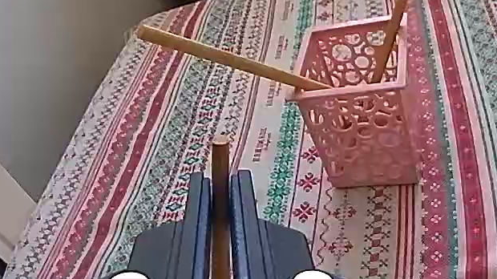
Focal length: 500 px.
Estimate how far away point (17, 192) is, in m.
0.432
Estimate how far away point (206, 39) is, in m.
0.620
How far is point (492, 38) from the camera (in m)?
0.406
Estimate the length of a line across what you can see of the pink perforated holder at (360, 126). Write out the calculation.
Physical size ≈ 11.5 cm
Edge pixels: (349, 23), (358, 185)
Size in pixels = √((358 − 349)² + (185 − 23)²) = 162 px
